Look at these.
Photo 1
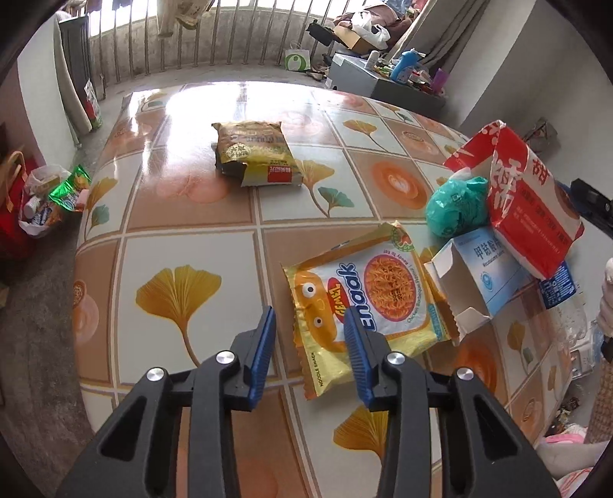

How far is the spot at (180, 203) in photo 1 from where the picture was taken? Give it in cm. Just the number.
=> 14.6
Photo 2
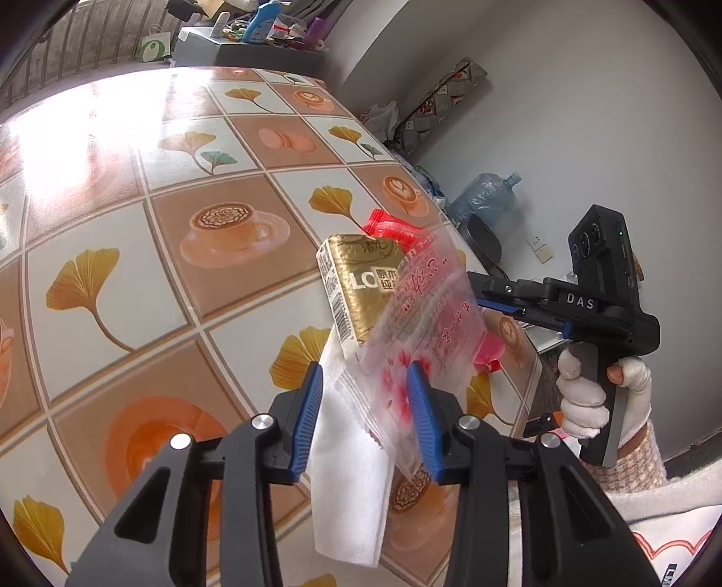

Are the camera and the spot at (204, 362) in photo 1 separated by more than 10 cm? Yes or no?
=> No.
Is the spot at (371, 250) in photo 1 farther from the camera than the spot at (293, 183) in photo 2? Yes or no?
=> No.
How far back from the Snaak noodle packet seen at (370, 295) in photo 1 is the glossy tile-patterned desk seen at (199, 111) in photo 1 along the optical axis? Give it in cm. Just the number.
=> 7.9
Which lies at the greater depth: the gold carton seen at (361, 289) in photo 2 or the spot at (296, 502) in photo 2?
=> gold carton seen at (361, 289) in photo 2
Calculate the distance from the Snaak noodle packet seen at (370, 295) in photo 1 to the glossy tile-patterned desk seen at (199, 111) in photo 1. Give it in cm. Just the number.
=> 25.8
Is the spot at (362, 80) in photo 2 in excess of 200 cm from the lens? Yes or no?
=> No.
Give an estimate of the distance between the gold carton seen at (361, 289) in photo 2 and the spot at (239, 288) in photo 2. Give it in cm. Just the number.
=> 6.6
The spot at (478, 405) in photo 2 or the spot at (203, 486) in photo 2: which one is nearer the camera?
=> spot at (203, 486) in photo 2
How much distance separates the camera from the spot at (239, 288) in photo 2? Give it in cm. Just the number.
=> 14.1
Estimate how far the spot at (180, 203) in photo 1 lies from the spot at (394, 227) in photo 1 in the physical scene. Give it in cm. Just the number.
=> 15.1
